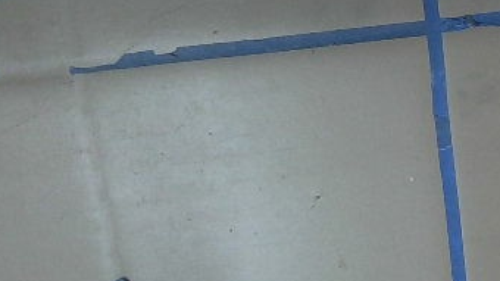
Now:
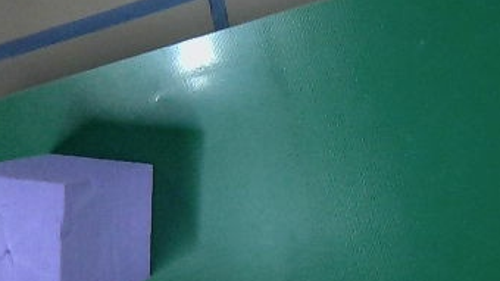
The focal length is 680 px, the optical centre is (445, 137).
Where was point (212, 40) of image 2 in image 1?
out of view
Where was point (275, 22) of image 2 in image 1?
out of view
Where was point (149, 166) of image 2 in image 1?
out of view
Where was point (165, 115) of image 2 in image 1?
out of view
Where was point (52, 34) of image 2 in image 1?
out of view
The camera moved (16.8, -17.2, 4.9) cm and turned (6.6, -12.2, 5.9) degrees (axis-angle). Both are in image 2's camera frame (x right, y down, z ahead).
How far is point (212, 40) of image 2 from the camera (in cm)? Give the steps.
Same point in image 1: out of view, so can't triangulate
Depth ≈ 33.1 cm
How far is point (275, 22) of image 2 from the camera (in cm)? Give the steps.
Same point in image 1: out of view, so can't triangulate
Depth ≈ 32.4 cm
